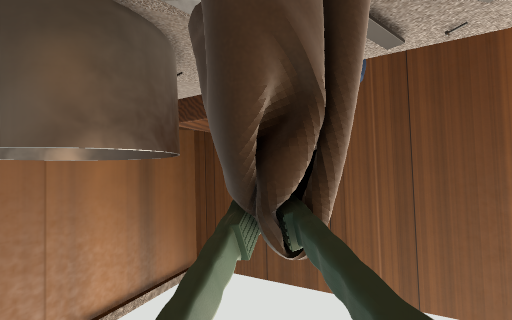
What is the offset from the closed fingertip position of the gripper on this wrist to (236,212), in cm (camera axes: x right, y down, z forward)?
(-1.8, 0.0, -2.8)

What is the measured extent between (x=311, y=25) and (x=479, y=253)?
235.4 cm

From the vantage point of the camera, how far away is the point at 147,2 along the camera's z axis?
1.728ft

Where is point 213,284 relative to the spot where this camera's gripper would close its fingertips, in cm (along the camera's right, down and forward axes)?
(-2.5, 2.4, -6.6)

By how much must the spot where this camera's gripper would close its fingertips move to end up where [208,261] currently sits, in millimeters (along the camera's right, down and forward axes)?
(-28, 16, -62)

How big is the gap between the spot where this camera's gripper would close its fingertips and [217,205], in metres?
2.690

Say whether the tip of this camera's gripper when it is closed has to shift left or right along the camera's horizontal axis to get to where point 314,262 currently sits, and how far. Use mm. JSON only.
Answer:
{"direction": "right", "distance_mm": 23}

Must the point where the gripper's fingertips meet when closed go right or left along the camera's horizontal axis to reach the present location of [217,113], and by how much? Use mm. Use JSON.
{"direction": "left", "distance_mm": 26}

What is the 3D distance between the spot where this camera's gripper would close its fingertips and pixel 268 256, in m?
2.493

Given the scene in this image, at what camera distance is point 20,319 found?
149.3 centimetres

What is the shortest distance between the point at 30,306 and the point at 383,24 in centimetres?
236.5

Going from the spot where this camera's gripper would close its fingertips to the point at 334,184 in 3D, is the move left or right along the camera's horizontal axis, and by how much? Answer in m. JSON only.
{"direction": "right", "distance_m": 0.037}

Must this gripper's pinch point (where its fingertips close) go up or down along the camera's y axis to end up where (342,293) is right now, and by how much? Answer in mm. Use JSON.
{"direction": "down", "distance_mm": 20}

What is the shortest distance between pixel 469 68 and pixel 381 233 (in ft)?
4.597

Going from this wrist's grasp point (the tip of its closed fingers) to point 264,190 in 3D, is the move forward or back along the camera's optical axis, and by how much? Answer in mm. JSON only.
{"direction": "back", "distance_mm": 47}

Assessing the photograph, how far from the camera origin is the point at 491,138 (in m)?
1.698

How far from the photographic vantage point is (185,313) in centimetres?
8.9

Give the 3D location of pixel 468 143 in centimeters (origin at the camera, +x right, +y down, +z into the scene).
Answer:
(154.8, -12.0, 175.5)

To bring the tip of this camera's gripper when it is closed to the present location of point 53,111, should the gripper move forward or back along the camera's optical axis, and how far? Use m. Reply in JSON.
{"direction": "forward", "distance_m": 0.267}

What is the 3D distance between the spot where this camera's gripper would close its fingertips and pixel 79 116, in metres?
0.462
